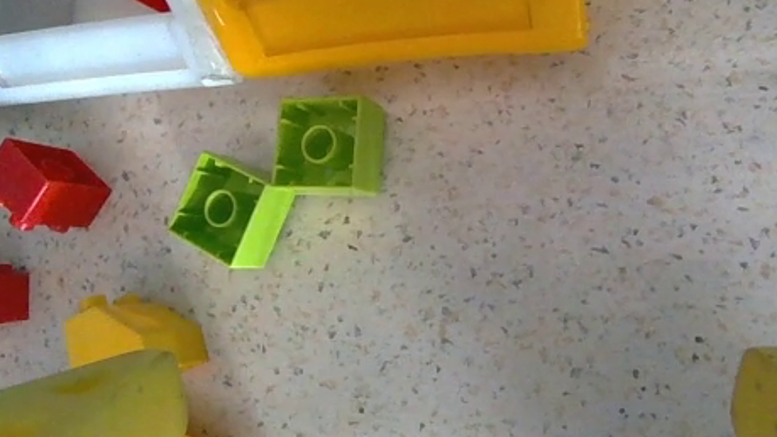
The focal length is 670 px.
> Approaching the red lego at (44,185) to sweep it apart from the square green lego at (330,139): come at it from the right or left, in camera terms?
right
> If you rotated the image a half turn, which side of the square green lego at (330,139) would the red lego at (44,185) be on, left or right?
right
